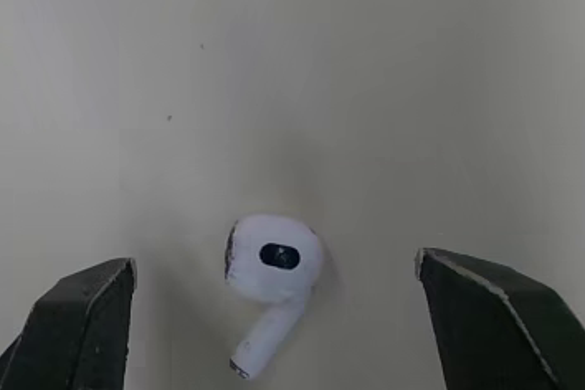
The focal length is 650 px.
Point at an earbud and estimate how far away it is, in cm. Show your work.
Location: (275, 256)
Endpoints: (274, 215), (274, 352)
Apparent size = 352 - 215 = 137 px
Real size ≈ 2.4 cm
Depth = focal length · real size / apparent size = 650 · 2.4 / 137 = 11.4 cm
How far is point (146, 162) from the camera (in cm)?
10.7
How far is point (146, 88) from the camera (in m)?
0.105
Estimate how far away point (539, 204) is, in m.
0.110
